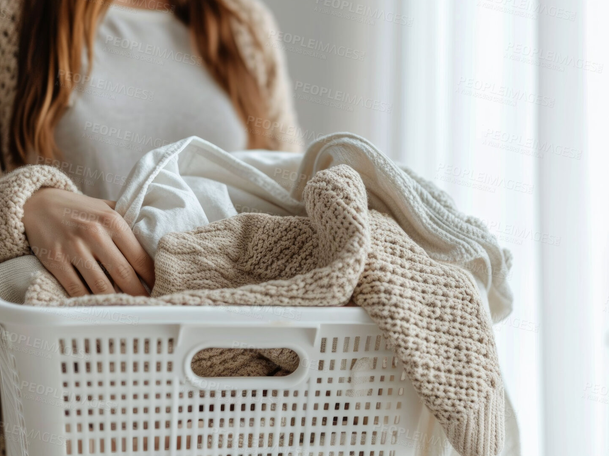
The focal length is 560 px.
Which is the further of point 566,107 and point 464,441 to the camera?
point 566,107

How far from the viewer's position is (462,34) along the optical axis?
100 centimetres

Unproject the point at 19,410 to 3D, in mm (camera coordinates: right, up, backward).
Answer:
(-240, -154, -464)

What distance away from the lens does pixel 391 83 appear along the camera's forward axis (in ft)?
4.33

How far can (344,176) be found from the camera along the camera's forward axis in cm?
49

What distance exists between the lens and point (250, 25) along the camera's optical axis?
106 centimetres

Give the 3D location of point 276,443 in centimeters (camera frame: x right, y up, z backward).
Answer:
(-2, -19, -48)

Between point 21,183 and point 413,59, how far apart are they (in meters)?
0.92

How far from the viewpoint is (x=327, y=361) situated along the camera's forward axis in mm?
467

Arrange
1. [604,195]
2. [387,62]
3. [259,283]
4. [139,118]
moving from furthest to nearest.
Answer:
[387,62] > [139,118] > [604,195] > [259,283]

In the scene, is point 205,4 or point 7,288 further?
point 205,4

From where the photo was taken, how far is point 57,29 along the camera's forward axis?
0.82m

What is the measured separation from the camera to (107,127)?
0.86 metres

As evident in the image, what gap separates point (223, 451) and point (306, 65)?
1.26m

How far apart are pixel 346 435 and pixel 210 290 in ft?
0.61

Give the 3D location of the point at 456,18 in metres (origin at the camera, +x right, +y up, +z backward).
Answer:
(0.27, 0.37, -1.01)

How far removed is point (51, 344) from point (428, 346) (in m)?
0.29

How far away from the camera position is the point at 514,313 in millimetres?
837

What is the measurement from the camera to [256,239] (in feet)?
1.64

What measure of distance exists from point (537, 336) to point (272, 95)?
2.04ft

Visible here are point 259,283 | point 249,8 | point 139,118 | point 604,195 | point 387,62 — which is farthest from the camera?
point 387,62

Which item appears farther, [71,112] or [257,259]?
[71,112]

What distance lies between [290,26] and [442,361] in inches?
50.0
